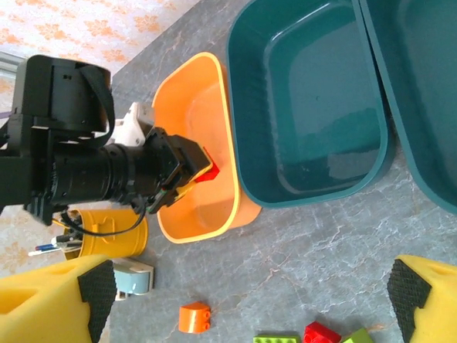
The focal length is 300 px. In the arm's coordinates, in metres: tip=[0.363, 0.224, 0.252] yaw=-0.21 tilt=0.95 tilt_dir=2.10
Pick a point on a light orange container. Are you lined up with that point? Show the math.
Light orange container: at (191, 99)
Where the gripper would land if it went straight down: (434, 231)
Error right in the picture ≈ -0.326 m
Error up in the picture ≈ 0.200 m
Picture right, in the arm's axes = (cos(yaw), sin(yaw)) = (cos(-0.21), sin(-0.21)) = (0.978, -0.208)
Picture up, in the arm's axes = (-sin(yaw), cos(yaw)) = (0.208, 0.978)
Move = error right × picture right + error up × picture up = -0.326 × (0.978, -0.208) + 0.200 × (0.208, 0.978) = (-0.277, 0.263) m
Target = tip + move = (0.363, 0.224) + (-0.277, 0.263) = (0.086, 0.487) m
Length of the move = √((-0.277)² + 0.263²) = 0.382 m
Lined up (within 0.02 m)? 0.382 ≥ 0.02, so no
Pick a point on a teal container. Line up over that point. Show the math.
Teal container: at (309, 123)
Where the gripper would land if it went straight down: (434, 231)
Error right in the picture ≈ -0.116 m
Error up in the picture ≈ 0.121 m
Picture right, in the arm's axes = (cos(yaw), sin(yaw)) = (cos(-0.21), sin(-0.21)) = (0.978, -0.208)
Picture up, in the arm's axes = (-sin(yaw), cos(yaw)) = (0.208, 0.978)
Move = error right × picture right + error up × picture up = -0.116 × (0.978, -0.208) + 0.121 × (0.208, 0.978) = (-0.088, 0.142) m
Target = tip + move = (0.363, 0.224) + (-0.088, 0.142) = (0.275, 0.366) m
Length of the move = √((-0.088)² + 0.142²) = 0.167 m
Lined up before the move (within 0.02 m)? 0.167 ≥ 0.02, so no
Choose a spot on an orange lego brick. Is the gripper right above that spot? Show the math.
Orange lego brick: at (194, 315)
Where the gripper would land if it went straight down: (434, 231)
Error right in the picture ≈ -0.299 m
Error up in the picture ≈ -0.124 m
Picture right, in the arm's axes = (cos(yaw), sin(yaw)) = (cos(-0.21), sin(-0.21)) = (0.978, -0.208)
Picture up, in the arm's axes = (-sin(yaw), cos(yaw)) = (0.208, 0.978)
Move = error right × picture right + error up × picture up = -0.299 × (0.978, -0.208) + (-0.124) × (0.208, 0.978) = (-0.318, -0.059) m
Target = tip + move = (0.363, 0.224) + (-0.318, -0.059) = (0.045, 0.165) m
Length of the move = √((-0.318)² + (-0.059)²) = 0.323 m
Lined up (within 0.02 m)? 0.323 ≥ 0.02, so no
